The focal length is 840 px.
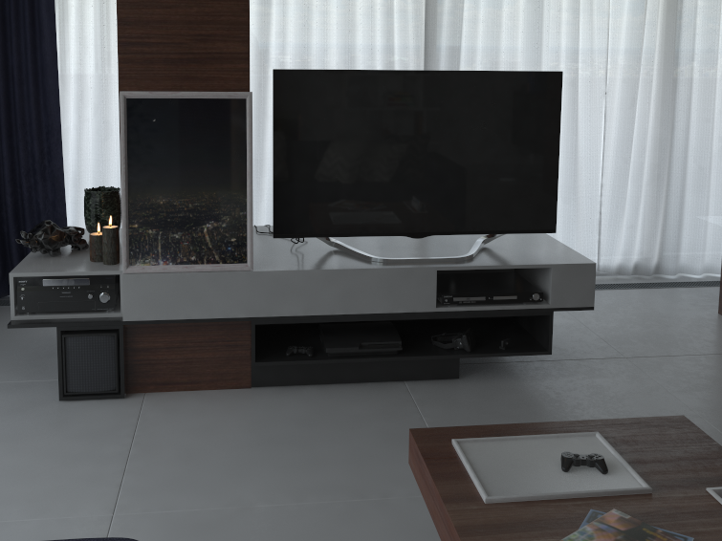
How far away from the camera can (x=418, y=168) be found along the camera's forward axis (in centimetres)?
354

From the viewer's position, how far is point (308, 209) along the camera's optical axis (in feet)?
11.6

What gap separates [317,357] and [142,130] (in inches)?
45.3

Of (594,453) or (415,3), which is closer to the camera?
(594,453)

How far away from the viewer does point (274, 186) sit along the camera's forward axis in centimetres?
347

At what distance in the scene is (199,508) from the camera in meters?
2.64

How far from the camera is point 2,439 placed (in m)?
3.05

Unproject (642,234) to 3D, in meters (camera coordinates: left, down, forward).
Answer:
(-1.73, -0.22, 5.24)

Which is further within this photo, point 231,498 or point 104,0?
point 104,0

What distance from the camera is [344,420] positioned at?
10.7 feet

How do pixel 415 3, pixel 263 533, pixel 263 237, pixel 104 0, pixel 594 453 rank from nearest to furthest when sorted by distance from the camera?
pixel 594 453 < pixel 263 533 < pixel 263 237 < pixel 104 0 < pixel 415 3

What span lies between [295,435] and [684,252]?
10.6ft

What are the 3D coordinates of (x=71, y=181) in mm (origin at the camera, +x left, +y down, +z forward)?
(1625, -499, 4689)

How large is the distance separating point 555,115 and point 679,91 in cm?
188

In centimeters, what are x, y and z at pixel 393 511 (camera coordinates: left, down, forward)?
(-10, 71, 264)

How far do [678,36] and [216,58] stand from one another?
304 cm

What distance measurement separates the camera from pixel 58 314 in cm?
333

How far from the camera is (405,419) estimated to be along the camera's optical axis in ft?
10.7

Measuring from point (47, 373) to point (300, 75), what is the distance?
1.65m

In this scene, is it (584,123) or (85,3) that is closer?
(85,3)

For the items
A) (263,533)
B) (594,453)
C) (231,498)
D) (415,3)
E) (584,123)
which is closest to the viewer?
(594,453)

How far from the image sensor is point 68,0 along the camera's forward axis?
4415mm

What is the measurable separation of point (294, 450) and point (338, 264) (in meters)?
0.80
